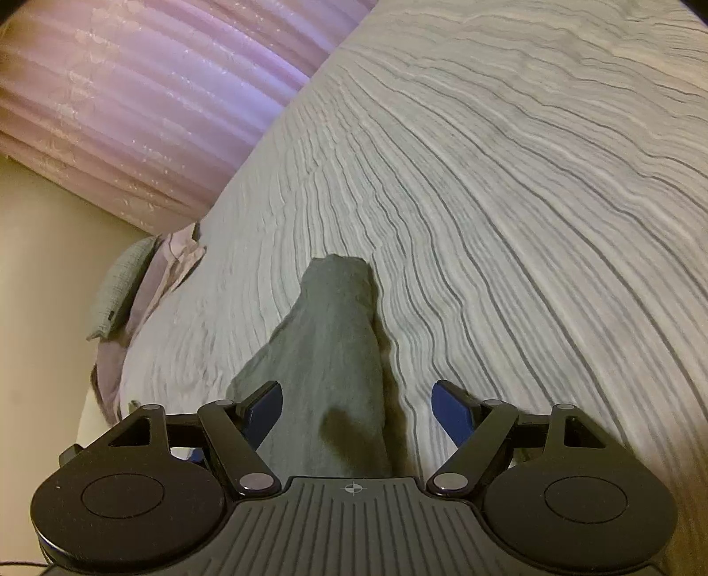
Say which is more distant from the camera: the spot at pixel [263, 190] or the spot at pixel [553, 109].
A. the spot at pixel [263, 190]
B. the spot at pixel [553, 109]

A.

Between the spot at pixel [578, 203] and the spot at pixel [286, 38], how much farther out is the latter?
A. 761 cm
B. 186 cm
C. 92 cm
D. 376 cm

C.

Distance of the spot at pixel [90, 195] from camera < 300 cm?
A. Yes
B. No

A.

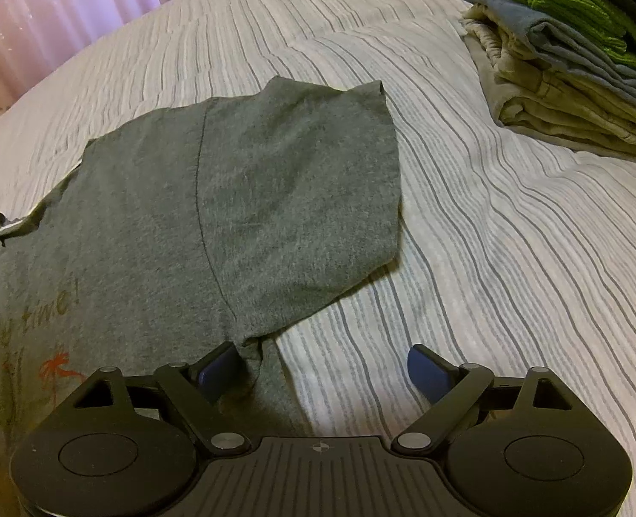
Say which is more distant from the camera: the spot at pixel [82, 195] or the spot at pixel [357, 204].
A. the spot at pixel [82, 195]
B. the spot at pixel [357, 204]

A.

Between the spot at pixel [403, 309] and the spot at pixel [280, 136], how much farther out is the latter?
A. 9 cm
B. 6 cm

B.

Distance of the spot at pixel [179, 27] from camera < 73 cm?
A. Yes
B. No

A.

